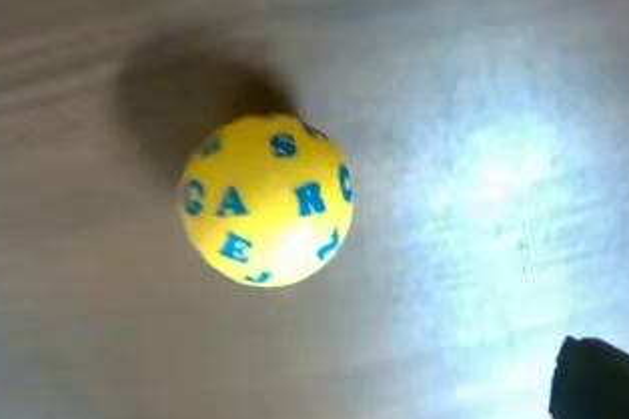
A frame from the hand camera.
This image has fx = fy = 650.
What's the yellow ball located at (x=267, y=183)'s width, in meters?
roughly 0.062 meters
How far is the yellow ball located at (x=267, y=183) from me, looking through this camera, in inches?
It's about 8.8 inches away.
